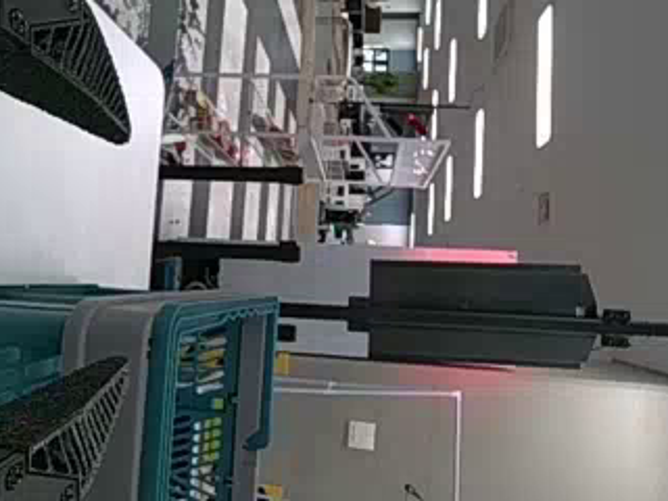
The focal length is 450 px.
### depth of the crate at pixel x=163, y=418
23 cm from the camera.

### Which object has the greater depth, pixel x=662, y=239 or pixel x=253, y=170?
Pixel x=662, y=239 is further.

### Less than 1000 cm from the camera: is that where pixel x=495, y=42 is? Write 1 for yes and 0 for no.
1

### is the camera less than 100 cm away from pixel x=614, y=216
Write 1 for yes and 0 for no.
0

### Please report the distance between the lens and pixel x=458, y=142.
Close to 585 cm.

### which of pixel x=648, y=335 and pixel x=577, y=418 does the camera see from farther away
It would be pixel x=577, y=418.

